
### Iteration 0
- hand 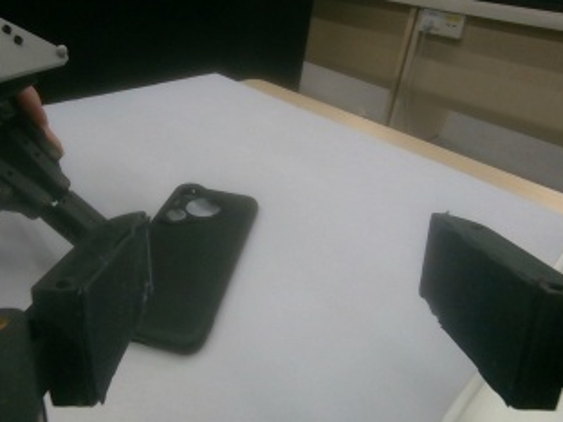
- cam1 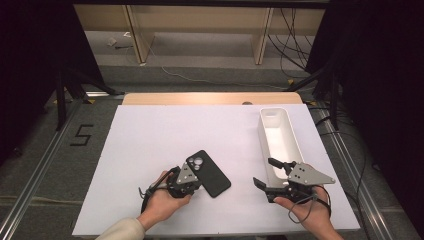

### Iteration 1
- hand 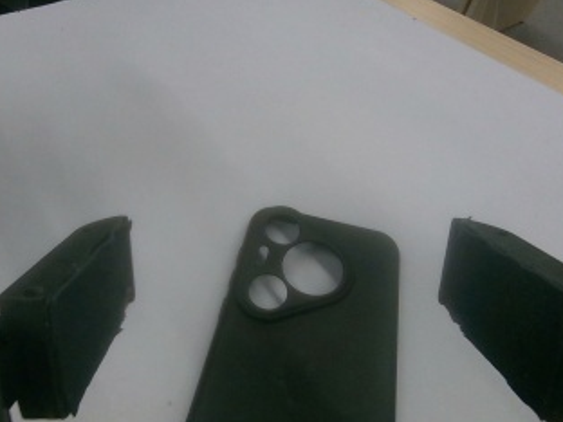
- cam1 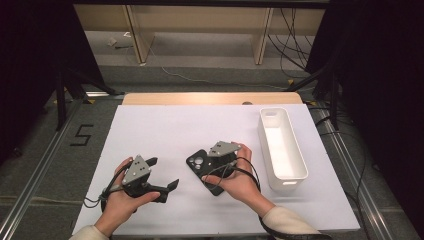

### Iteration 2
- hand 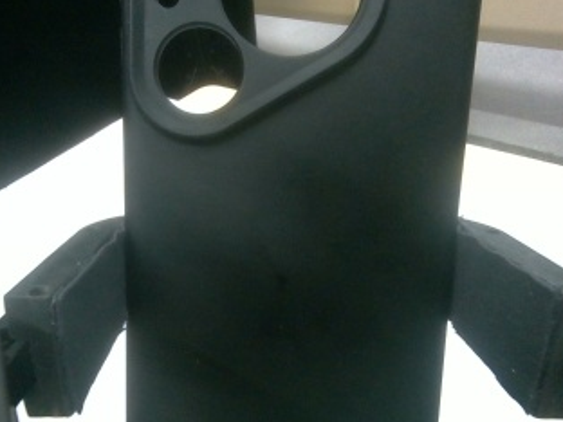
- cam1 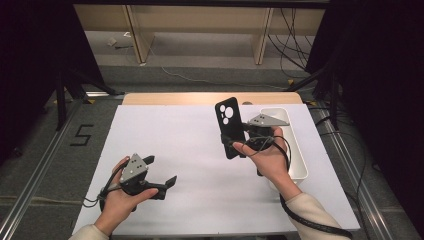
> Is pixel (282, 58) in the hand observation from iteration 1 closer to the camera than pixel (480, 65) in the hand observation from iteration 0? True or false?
true
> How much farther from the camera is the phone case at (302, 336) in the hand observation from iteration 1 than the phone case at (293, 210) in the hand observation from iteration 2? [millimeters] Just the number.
90
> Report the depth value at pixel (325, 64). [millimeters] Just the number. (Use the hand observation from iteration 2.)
73
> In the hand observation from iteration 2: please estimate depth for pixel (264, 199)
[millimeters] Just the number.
76
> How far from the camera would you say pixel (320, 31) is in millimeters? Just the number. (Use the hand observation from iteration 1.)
346
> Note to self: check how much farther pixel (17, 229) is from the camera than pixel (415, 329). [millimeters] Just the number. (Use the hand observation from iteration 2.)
291
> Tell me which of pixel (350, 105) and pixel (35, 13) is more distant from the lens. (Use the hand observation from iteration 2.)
pixel (35, 13)
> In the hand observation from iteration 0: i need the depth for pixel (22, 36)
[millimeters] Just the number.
207
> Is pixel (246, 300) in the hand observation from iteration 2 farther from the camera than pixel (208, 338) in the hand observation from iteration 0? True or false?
false
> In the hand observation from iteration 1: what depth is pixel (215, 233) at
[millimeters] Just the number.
207
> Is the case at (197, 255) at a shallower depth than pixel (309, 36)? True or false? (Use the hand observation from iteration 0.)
true
